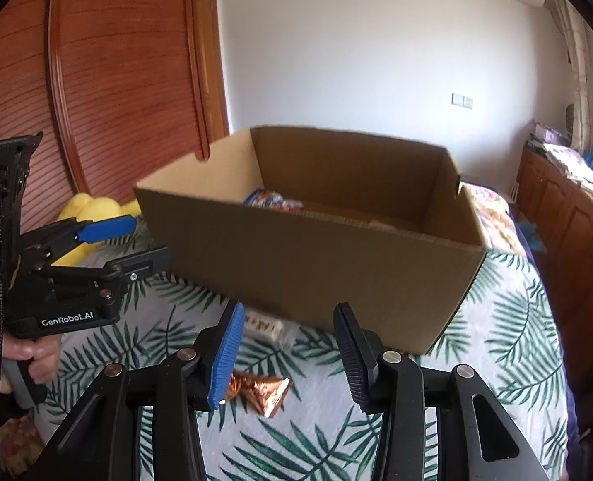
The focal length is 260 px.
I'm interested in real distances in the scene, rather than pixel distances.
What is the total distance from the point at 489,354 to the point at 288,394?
0.194 meters

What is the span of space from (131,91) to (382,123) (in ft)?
5.388

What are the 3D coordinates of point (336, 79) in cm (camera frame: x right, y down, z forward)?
(30.3, -119.7, 160.9)

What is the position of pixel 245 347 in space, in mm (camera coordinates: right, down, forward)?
(-45, 96, 210)

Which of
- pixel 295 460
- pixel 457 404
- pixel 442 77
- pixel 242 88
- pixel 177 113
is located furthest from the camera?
pixel 242 88

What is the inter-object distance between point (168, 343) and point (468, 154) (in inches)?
82.48

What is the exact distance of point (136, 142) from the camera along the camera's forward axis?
79.9 centimetres

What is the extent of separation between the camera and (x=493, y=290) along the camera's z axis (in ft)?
0.778

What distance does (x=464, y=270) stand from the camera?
127 mm

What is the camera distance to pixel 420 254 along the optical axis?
13.4 centimetres

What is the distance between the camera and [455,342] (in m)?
0.196

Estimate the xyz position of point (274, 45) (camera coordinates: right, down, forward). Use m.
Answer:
(-0.159, -1.536, 1.571)

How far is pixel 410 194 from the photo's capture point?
336mm

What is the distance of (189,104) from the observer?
1.004m

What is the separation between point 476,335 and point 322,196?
0.971ft

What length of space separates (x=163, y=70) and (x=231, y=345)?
116.7 cm

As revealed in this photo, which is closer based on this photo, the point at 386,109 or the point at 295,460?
the point at 295,460

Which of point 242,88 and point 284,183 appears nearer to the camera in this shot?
point 284,183

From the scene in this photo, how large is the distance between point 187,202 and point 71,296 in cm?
11.5

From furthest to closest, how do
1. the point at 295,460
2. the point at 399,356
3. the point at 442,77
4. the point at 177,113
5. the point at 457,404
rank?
the point at 442,77, the point at 177,113, the point at 295,460, the point at 399,356, the point at 457,404

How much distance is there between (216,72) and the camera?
5.696 feet

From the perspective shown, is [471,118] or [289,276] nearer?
[289,276]

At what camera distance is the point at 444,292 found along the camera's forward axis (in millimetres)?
142
